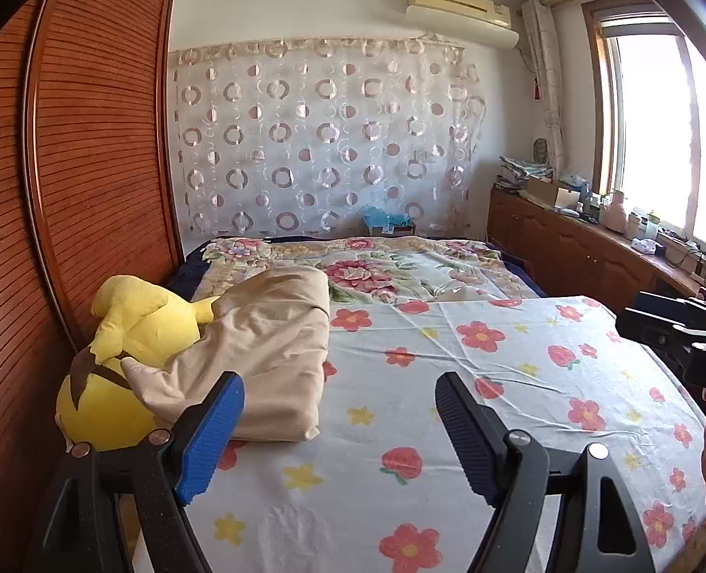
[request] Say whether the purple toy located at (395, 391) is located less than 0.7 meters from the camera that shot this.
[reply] This image doesn't seem to have a purple toy in it.
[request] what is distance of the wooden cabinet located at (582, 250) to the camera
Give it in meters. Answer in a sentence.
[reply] The camera is 1.265 meters from the wooden cabinet located at (582, 250).
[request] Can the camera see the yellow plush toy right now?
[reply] Yep
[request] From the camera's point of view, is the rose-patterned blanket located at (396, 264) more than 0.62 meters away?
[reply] Yep
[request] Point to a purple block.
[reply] I don't see a purple block.
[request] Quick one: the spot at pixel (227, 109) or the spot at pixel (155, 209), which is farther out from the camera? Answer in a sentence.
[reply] The spot at pixel (227, 109) is the more distant one.
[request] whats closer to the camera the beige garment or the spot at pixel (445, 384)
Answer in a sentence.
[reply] The nearer one is the spot at pixel (445, 384).
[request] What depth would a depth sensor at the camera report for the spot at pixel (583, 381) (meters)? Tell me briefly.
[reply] Approximately 0.276 meters.
